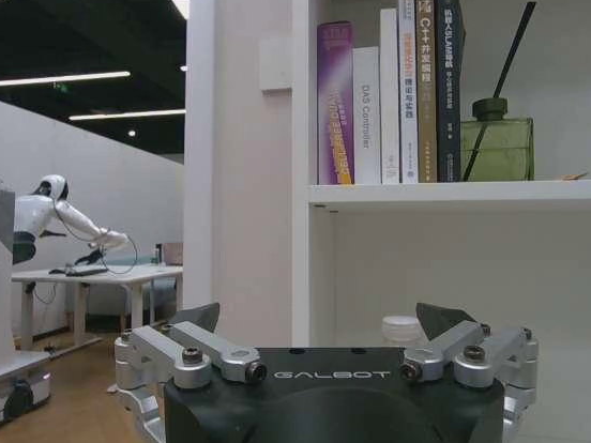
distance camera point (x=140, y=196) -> 5.22 meters
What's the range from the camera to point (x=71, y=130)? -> 4.25 meters
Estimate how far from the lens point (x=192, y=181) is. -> 0.72 meters
